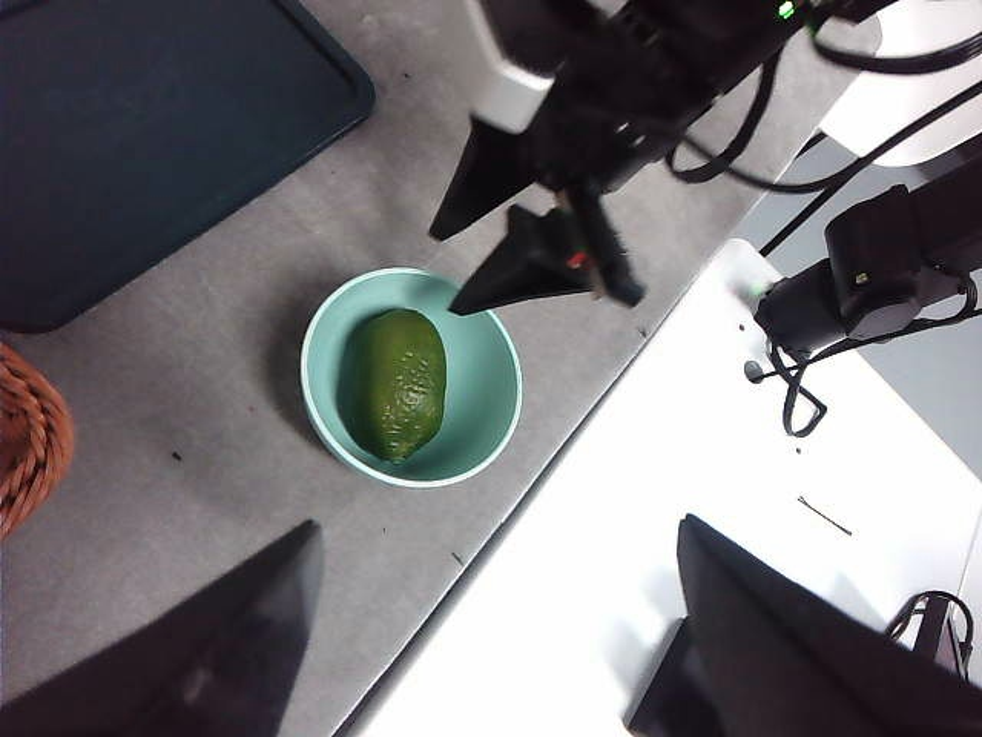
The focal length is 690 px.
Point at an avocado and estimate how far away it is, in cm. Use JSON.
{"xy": [401, 383], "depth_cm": 36.5}
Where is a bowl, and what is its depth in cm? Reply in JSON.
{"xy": [484, 360], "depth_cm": 40.8}
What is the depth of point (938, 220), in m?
0.43
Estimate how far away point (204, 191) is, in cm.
39.9
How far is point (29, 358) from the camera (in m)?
0.34
